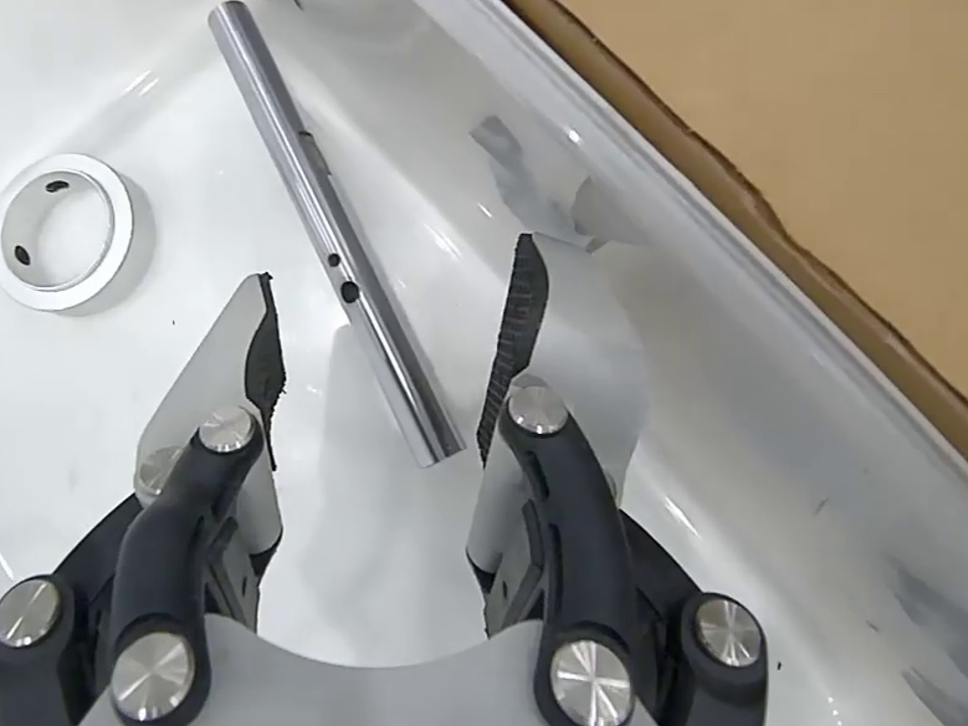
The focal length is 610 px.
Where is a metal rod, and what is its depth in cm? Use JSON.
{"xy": [400, 373], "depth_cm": 17.1}
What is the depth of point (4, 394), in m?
0.190
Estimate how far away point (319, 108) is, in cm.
18.7
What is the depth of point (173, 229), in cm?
18.9
